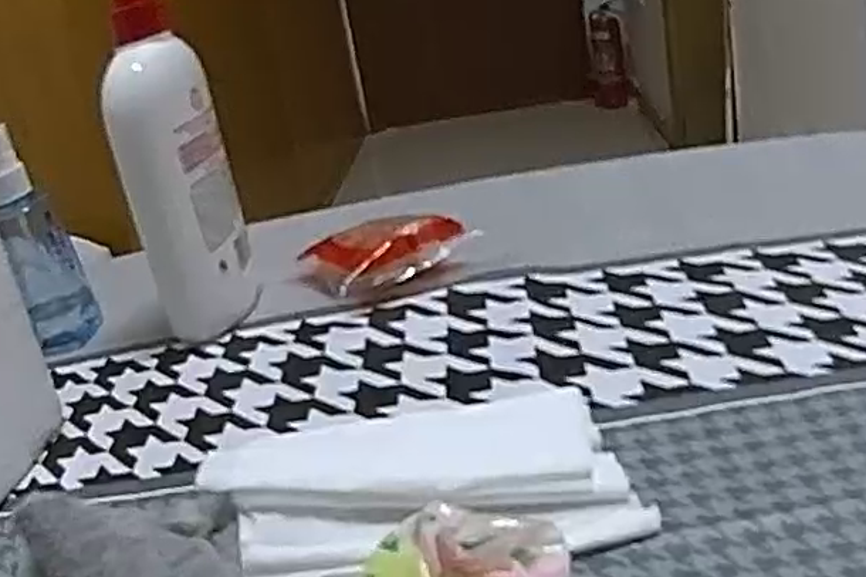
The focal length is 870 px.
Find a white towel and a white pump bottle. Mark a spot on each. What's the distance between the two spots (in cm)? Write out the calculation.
White towel: at (506, 454), depth ≈ 26.0 cm
White pump bottle: at (158, 107), depth ≈ 34.3 cm
Gap across the image ≈ 21.6 cm
Depth gap = 34.3 - 26.0 = 8.3 cm
Total distance = √(gap across the image² + depth gap²) = √(21.6² + 8.3²) = 23.1 cm
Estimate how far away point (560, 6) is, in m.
3.57
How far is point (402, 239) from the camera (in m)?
0.40
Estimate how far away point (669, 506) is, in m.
0.26
